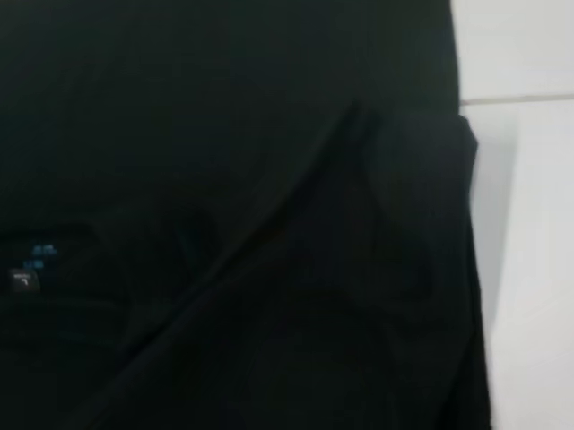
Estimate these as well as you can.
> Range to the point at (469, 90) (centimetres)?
32.0 centimetres
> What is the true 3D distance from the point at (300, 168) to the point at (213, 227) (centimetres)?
6.2 centimetres
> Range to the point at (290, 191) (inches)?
12.4 inches
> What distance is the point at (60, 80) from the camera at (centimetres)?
43.8 centimetres
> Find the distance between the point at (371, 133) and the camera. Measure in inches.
12.7 inches
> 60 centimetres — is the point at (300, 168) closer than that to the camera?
yes
